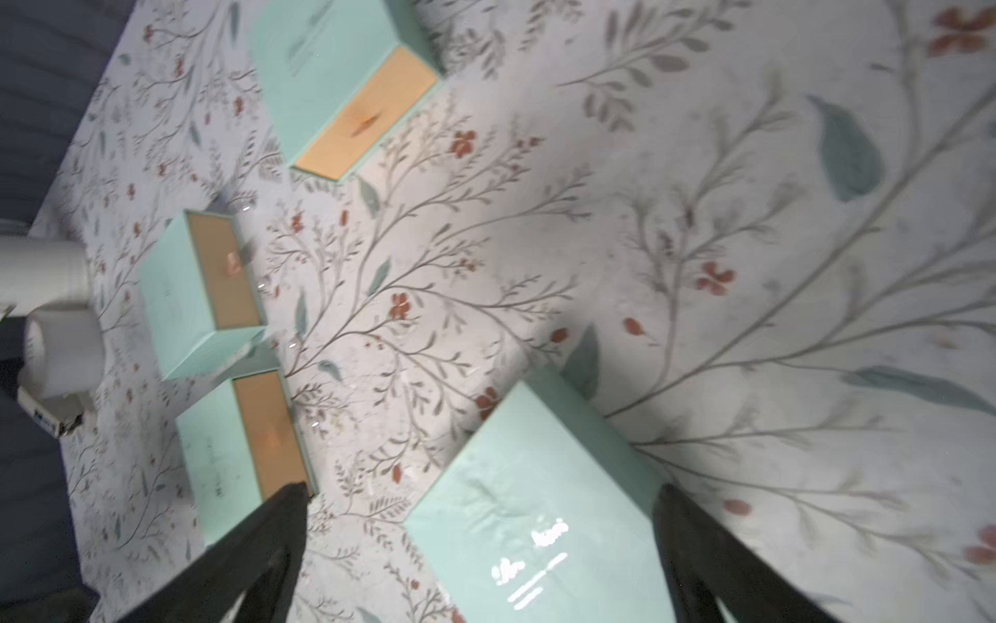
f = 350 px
Is the peach fronts @ (270, 431) positioned less than 12cm from the arm's fingertips? Write 1 for yes and 0 for no.
0
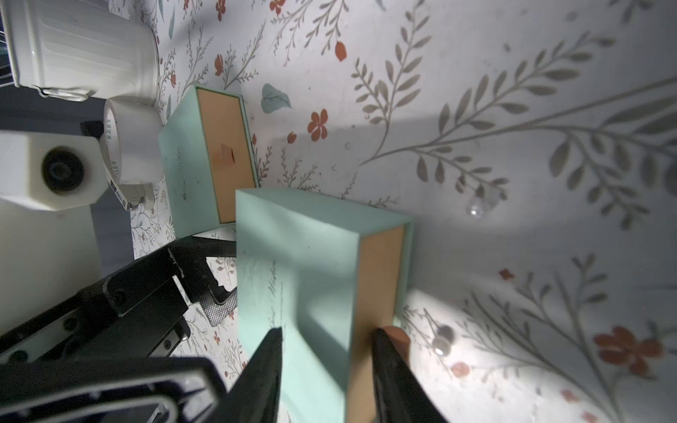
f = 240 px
Is the tape roll @ (132, 146) positioned less than 19cm from the arm's fingertips? Write 1 for yes and 0 for no.
0
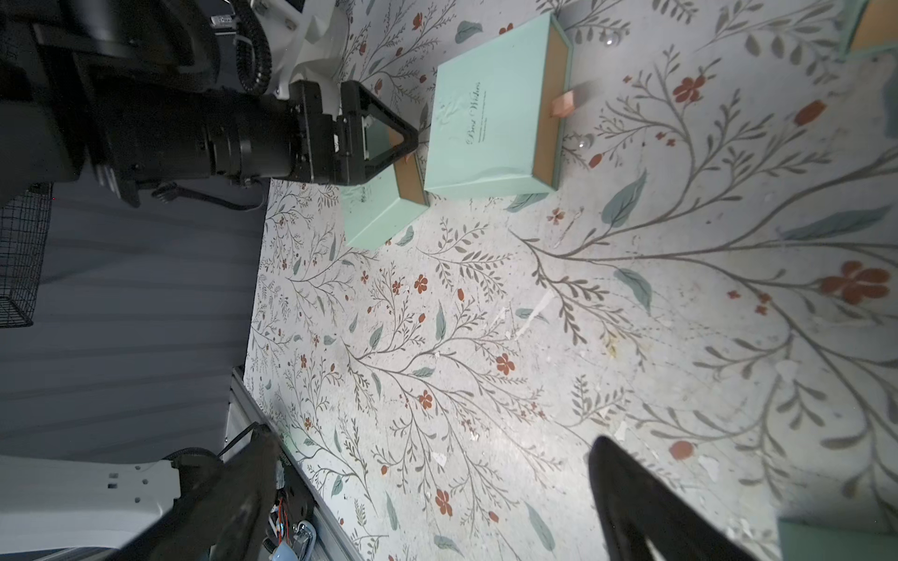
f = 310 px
Is the earrings @ (582, 141) positioned less than 10cm from the arm's fingertips? Write 1 for yes and 0 for no.
0
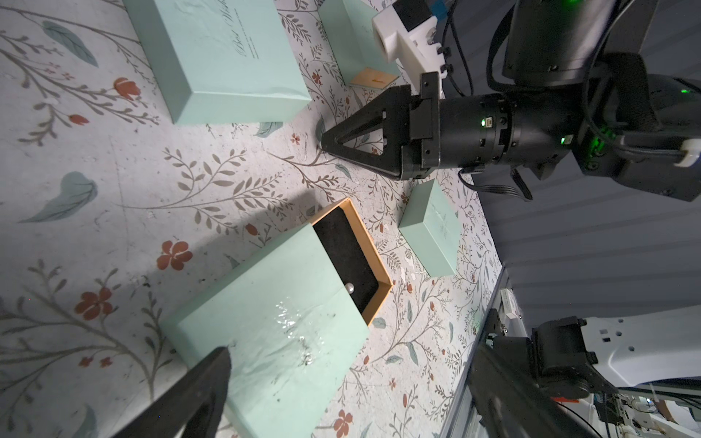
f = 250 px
Is the mint-green cardboard jewelry box @ (265, 315) positioned less than 2.3cm from the arm's fingertips? Write 1 for yes and 0 for no.
0
